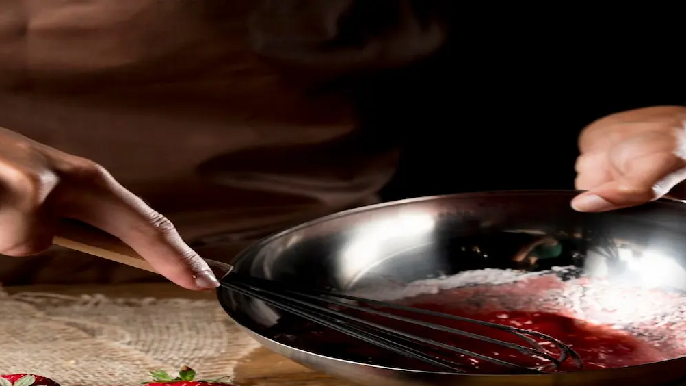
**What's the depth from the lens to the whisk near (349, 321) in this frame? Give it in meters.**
0.710m.

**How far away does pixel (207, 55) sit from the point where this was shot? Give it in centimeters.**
89.3cm.

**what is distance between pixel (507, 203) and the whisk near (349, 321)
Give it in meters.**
0.179m.

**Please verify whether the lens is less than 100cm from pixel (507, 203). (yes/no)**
Yes.

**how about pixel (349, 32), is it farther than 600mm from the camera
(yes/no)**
Yes.

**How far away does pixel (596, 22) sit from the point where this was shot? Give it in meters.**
1.013m.

